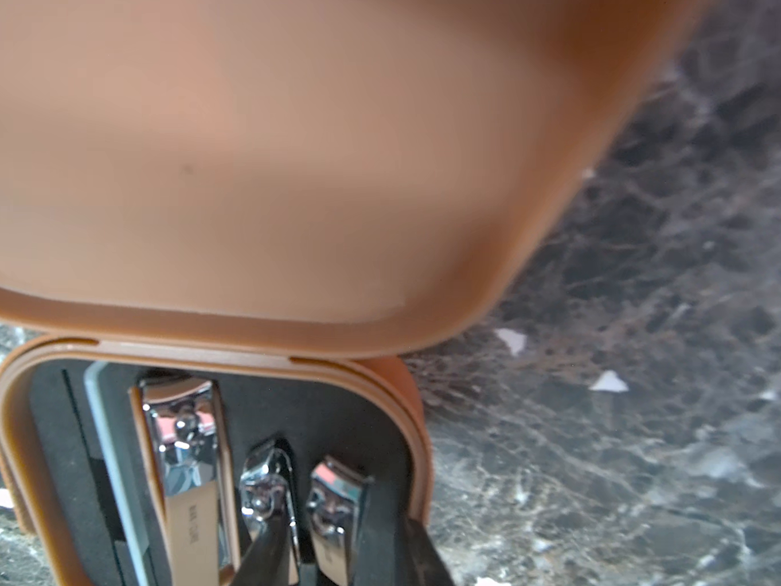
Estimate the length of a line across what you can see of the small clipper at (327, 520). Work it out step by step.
Actual span ≈ 1.3 cm
Opposite edges: (308, 517), (359, 526)
Span in the image = √((359 - 308)² + (526 - 517)²) = 52 px
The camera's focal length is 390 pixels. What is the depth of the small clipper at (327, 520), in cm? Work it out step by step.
Depth = focal length · actual span / span in the image = 390 · 1.3 / 52 = 9.8 cm
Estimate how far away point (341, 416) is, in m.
0.090
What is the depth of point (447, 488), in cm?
11.7
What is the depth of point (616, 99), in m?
0.074
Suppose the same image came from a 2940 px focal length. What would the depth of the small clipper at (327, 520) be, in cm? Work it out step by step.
Depth = focal length · actual span / span in the image = 2940 · 1.3 / 52 = 73.5 cm
